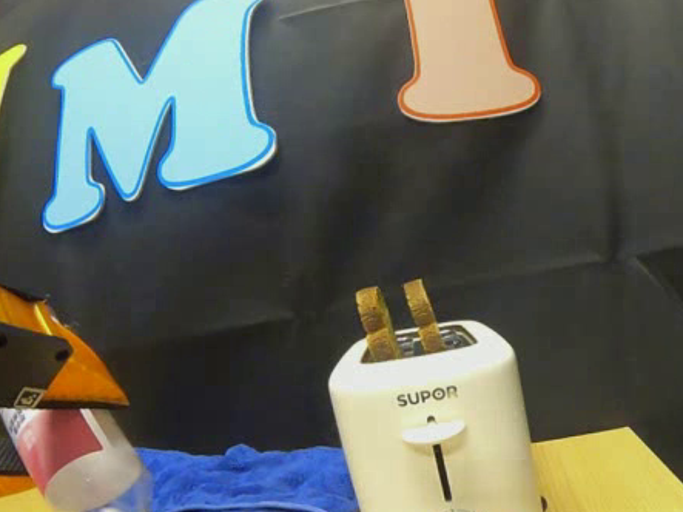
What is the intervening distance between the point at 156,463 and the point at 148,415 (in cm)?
7.6

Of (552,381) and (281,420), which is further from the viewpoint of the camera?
(281,420)

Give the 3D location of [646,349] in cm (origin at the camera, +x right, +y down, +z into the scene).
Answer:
(32.5, 10.9, 44.5)

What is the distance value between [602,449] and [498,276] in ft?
0.767

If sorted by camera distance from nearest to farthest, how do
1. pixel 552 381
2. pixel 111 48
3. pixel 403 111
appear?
pixel 552 381 → pixel 403 111 → pixel 111 48

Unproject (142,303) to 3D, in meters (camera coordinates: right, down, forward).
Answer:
(-0.244, 0.057, 0.563)

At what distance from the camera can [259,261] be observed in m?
0.539

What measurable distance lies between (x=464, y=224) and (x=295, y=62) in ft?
0.969

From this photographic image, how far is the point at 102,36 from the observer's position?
24.29 inches

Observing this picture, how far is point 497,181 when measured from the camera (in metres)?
0.508

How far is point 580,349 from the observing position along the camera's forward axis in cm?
47.6

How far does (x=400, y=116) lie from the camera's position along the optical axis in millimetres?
525

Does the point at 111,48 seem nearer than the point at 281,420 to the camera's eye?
No

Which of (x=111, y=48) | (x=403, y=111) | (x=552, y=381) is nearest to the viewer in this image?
(x=552, y=381)

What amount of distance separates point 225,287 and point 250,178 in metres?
0.139

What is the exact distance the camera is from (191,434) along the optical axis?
551mm

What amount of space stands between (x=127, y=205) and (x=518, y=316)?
48.6 cm

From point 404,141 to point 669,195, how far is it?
29.5 centimetres

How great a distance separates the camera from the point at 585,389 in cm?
47.1

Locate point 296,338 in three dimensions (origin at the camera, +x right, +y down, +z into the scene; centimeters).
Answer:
(-5.1, 10.0, 53.0)

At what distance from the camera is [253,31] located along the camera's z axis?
1.832 feet

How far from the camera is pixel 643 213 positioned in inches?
17.89

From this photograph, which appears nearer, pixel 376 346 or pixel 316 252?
pixel 376 346
